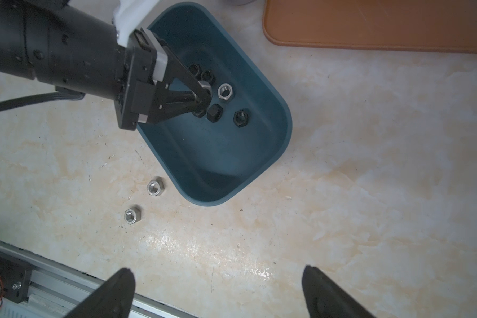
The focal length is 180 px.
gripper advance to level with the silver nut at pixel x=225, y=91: 9.4in
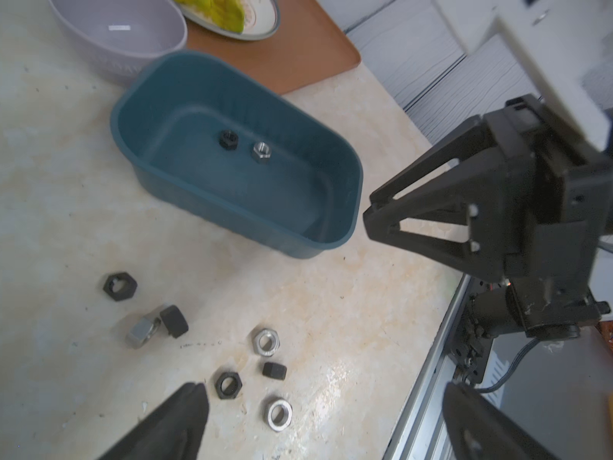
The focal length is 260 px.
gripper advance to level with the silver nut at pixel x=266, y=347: 4.9in
